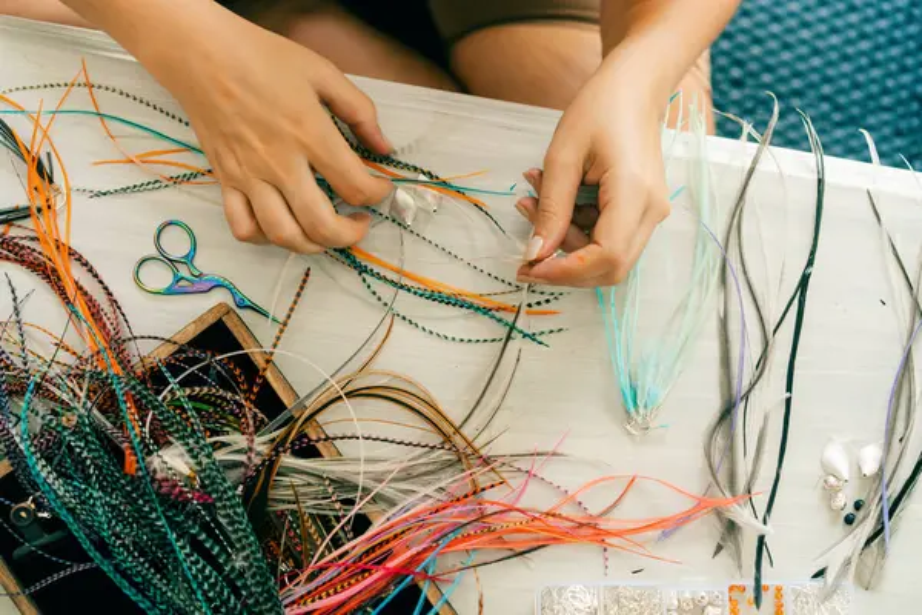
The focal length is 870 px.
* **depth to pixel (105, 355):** 479 millimeters.
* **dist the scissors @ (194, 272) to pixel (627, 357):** 261 millimeters.
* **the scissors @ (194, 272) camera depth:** 505 millimeters.
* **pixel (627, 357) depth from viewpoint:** 525 millimeters.
